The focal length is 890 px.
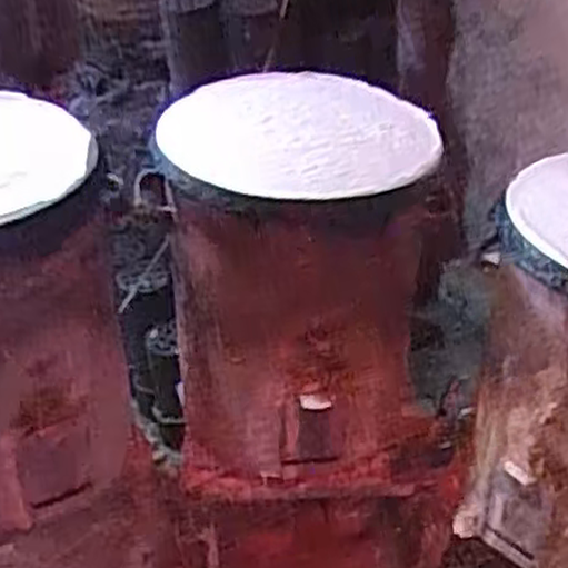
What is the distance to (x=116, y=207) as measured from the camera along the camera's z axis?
51.55 inches

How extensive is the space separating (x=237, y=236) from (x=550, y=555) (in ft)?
2.04

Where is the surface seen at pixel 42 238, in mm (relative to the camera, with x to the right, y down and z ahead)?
(-280, -51, 1061)

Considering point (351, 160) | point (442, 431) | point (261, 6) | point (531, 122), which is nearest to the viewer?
point (351, 160)

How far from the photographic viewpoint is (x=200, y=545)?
156.9 cm

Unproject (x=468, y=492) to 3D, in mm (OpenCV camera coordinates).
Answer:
(271, 307, 1269)

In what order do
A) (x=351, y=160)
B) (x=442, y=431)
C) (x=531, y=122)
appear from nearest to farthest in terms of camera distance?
(x=351, y=160), (x=442, y=431), (x=531, y=122)

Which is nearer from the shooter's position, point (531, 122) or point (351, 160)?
point (351, 160)

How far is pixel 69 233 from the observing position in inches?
41.98

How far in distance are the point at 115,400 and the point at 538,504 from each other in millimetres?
595

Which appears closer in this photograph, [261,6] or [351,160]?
[351,160]

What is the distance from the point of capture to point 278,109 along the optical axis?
124.9 centimetres

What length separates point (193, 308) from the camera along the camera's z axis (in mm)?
1366

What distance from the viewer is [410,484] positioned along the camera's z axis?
1.37m

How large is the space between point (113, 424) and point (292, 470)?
0.942 ft

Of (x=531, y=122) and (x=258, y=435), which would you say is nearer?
(x=258, y=435)

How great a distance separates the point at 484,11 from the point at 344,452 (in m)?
1.08

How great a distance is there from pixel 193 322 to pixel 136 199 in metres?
0.22

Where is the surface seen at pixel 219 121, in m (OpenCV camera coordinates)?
(-0.085, -0.216, 1.226)

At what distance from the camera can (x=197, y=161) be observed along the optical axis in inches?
46.03

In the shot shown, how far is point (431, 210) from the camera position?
52.49 inches

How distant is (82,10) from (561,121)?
1203mm

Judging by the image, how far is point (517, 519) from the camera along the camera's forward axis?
1.20m
